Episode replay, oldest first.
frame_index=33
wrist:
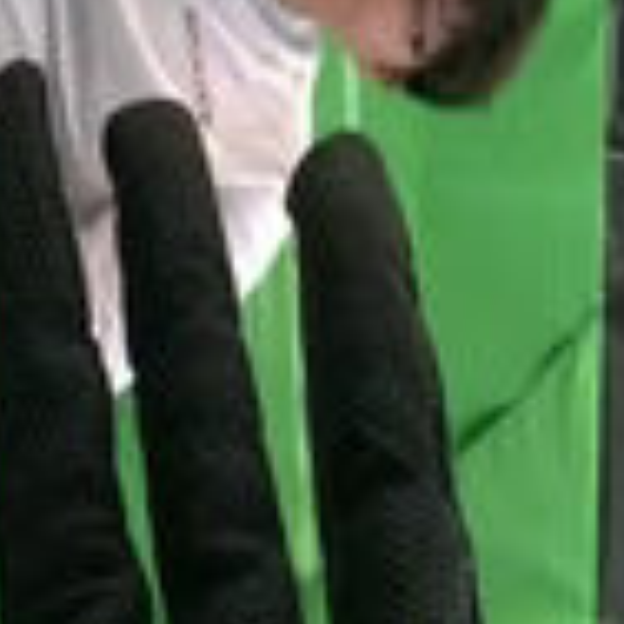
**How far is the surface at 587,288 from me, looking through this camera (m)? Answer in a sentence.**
I'd estimate 1.47 m.

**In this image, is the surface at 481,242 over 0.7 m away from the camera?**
yes

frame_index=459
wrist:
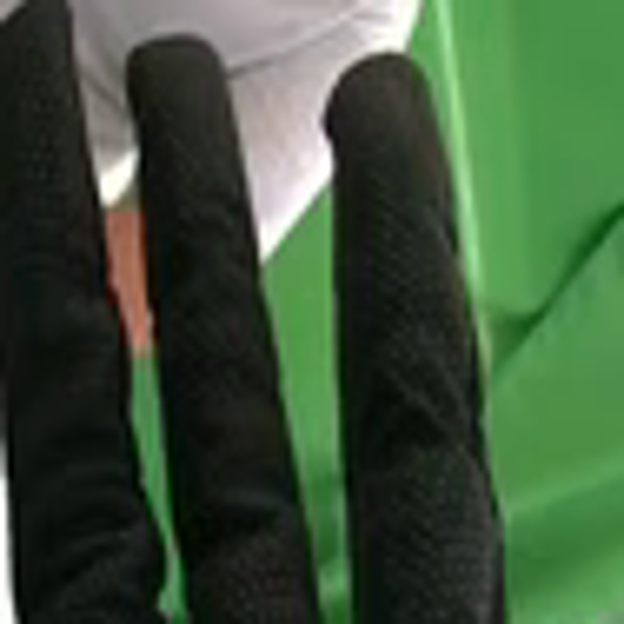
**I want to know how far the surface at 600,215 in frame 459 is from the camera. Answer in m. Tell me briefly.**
1.37 m or so.

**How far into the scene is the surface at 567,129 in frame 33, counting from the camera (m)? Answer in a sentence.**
The surface at 567,129 in frame 33 sits about 1.44 m away.

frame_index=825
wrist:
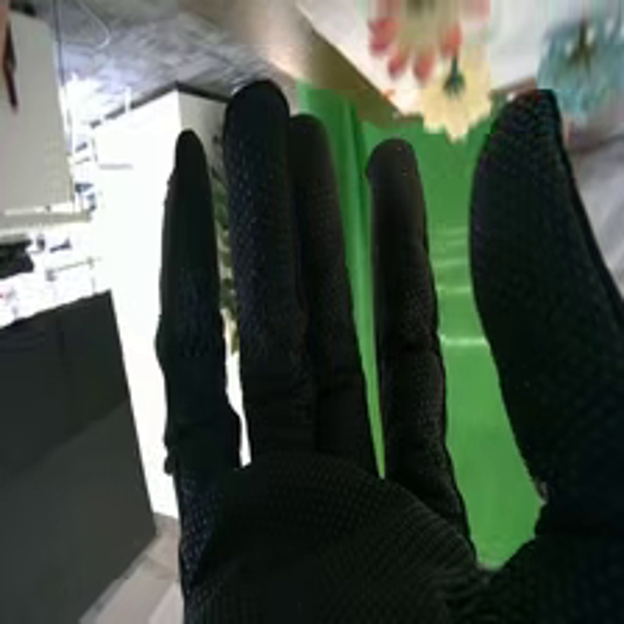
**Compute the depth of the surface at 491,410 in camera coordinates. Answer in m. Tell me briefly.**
About 1.16 m.

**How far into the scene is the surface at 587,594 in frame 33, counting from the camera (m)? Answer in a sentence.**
It's about 1.46 m away.

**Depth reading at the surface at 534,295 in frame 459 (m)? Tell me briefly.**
Close to 1.36 m.

